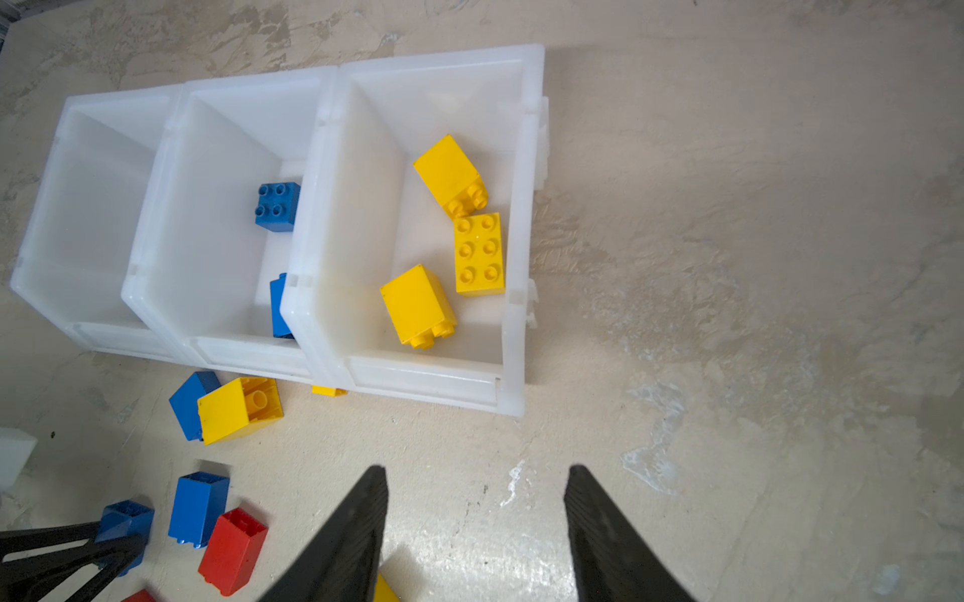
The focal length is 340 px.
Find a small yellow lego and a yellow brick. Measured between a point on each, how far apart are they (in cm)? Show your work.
Small yellow lego: at (419, 310), depth ≈ 21.1 cm
Yellow brick: at (480, 272), depth ≈ 22.0 cm
Difference in the image plane ≈ 4.4 cm
Depth difference = 22.0 - 21.1 = 0.9 cm
Total distance = sqrt(difference in the image plane^2 + depth difference^2) = sqrt(4.4^2 + 0.9^2) = 4.5 cm
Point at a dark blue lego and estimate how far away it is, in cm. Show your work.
Location: (202, 490)
Opposite edges: (173, 505), (221, 514)
Size in the image = sqrt((221 - 173)^2 + (514 - 505)^2) = 49 px
True size ≈ 3.6 cm
Distance = focal length * true size / size in the image = 340 * 3.6 / 49 = 25.0 cm
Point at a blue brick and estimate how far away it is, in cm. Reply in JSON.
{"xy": [202, 383], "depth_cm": 26.7}
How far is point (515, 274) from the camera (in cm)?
15.7
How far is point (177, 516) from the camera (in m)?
0.250
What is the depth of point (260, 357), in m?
0.226
